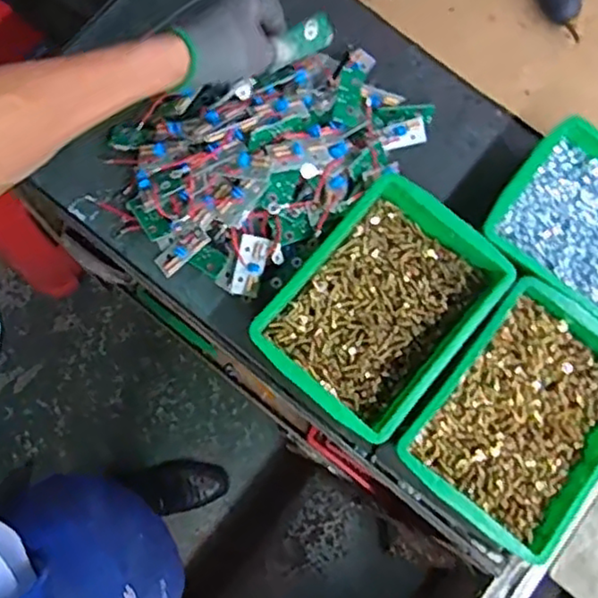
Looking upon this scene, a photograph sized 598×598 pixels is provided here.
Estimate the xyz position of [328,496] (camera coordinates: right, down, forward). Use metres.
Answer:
(0.062, 0.429, 1.443)

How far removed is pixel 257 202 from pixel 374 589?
3.199 feet

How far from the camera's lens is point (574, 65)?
31.90 inches

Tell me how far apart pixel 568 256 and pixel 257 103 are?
1.280ft

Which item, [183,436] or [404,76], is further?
[183,436]

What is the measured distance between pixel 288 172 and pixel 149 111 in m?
0.185

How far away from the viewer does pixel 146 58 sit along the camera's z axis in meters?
0.495

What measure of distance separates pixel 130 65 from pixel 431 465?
486mm

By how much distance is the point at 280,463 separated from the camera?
1.435 metres

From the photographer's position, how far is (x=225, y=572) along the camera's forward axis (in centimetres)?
141.9

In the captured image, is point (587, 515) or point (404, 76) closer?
point (587, 515)

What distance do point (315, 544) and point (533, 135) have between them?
3.229 feet

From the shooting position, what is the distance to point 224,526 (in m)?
1.417

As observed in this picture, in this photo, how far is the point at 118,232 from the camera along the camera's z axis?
75.4 cm

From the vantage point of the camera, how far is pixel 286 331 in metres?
0.717

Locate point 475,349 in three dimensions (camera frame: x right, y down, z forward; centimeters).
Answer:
(18.2, 5.3, 69.4)

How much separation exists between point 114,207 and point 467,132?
43.3 centimetres

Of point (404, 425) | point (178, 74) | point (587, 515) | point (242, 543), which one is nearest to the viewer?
point (178, 74)

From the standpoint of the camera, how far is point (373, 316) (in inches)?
29.30

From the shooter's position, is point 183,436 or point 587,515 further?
point 183,436

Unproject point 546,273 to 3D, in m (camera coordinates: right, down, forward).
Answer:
(0.267, -0.029, 0.726)

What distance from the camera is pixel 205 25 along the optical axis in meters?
0.534

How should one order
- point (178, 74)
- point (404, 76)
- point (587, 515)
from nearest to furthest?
point (178, 74) → point (587, 515) → point (404, 76)
